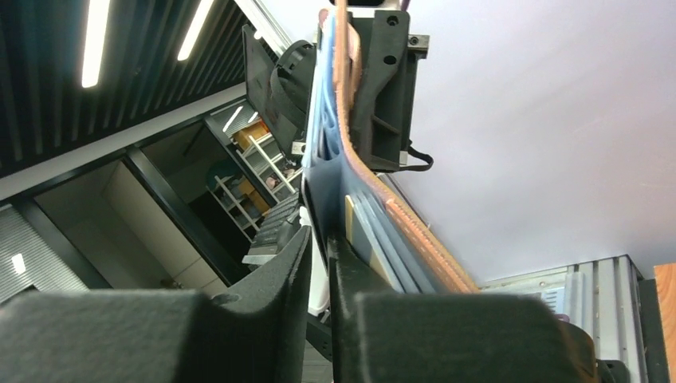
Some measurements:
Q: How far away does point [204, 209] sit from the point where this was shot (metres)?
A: The camera is 4.311 m from point [204, 209].
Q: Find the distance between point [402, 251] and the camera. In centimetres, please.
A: 10.3 cm from the camera.
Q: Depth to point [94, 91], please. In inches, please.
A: I'd say 118.5 in.
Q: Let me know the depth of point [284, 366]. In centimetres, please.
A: Somewhere near 6.5 cm.
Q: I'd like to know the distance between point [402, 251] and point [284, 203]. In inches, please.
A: roughly 28.3 in
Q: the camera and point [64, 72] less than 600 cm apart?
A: Yes.
